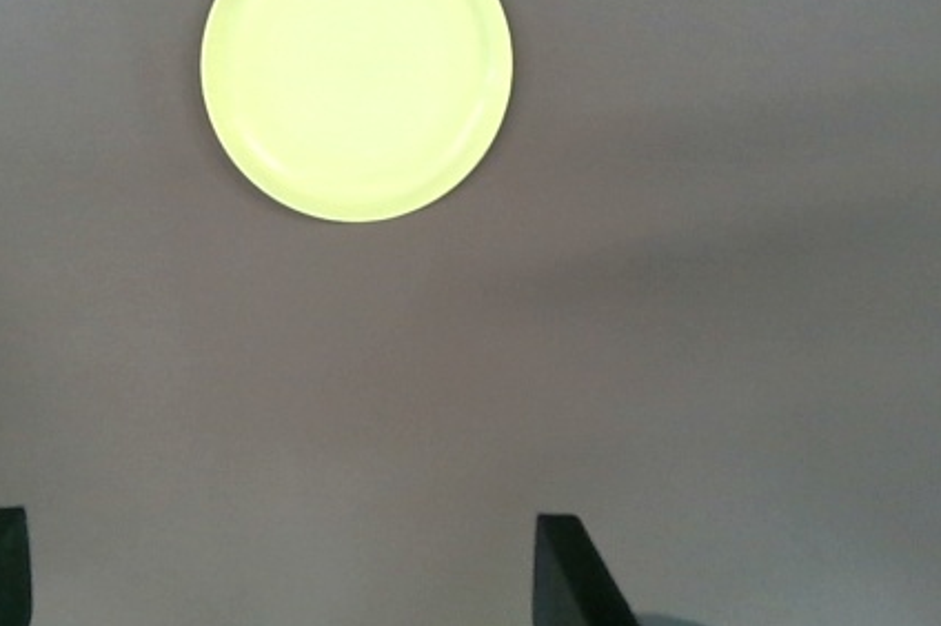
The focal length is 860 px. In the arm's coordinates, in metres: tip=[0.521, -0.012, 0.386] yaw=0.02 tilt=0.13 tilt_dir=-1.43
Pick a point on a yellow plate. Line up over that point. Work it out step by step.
Yellow plate: at (353, 65)
Spot straight below the gripper: (313, 170)
Gap right in the image ≈ 0.025 m
Gap up in the image ≈ 0.064 m
Image right, in the arm's axes = (cos(yaw), sin(yaw)) = (cos(0.02), sin(0.02)) = (1.000, 0.020)
Image up, in the arm's axes = (-sin(yaw), cos(yaw)) = (-0.020, 1.000)
Move = gap right × image right + gap up × image up = 0.025 × (1.000, 0.020) + 0.064 × (-0.020, 1.000) = (0.024, 0.065) m
Goal = tip + move = (0.521, -0.012) + (0.024, 0.065) = (0.545, 0.053) m
Distance to move = √(0.024² + 0.065²) = 0.069 m
Lined up before moving (within 0.02 m)? 0.069 ≥ 0.02, so no
